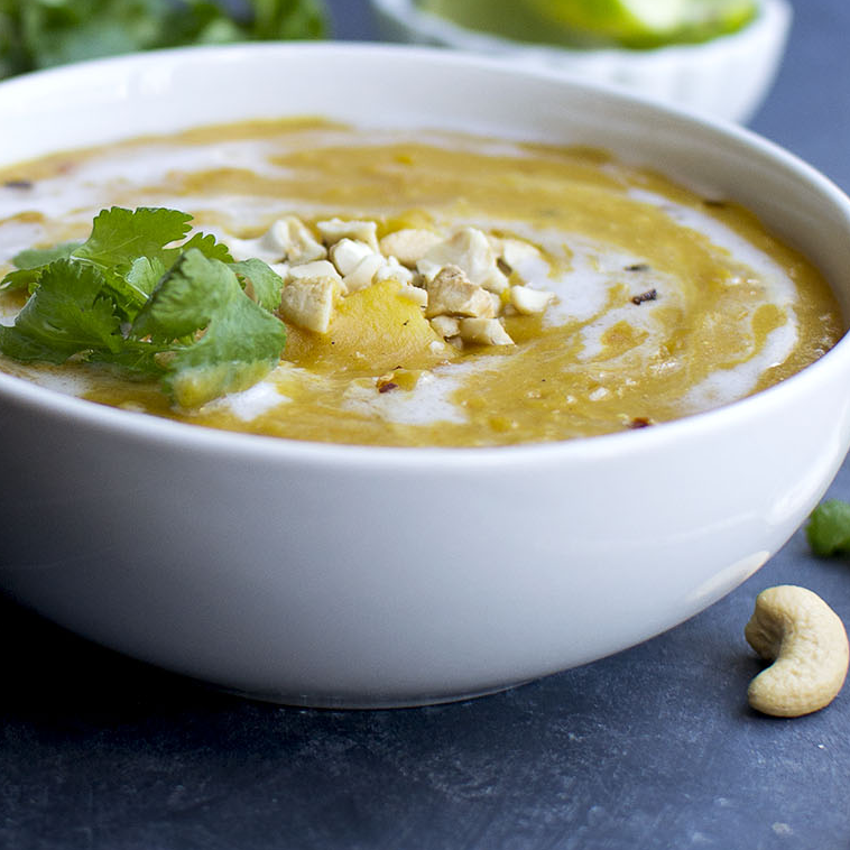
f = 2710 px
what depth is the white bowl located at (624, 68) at The white bowl located at (624, 68) appears at a camera distance of 550 millimetres.
